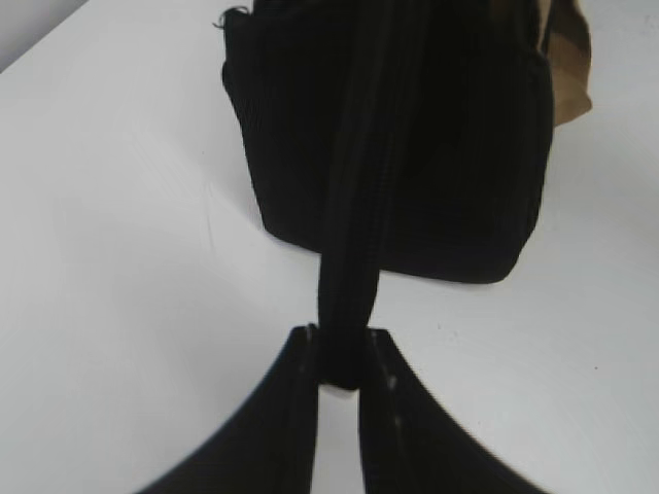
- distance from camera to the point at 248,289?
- 325 millimeters
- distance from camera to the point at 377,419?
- 89 millimeters
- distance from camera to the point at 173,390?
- 313 millimeters
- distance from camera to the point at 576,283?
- 292 millimeters
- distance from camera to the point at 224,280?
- 329 millimeters
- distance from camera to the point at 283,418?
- 80 millimeters
